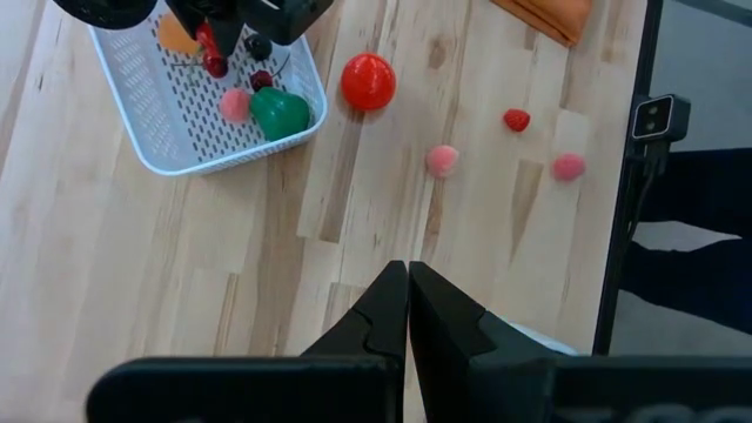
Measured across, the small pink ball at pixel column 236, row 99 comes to 2.6 centimetres.
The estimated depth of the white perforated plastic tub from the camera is 36.3 centimetres.
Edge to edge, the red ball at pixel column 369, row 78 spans 5.3 centimetres.
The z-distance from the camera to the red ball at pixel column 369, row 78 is 36.4 centimetres.
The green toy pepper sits 34.3 centimetres from the camera.
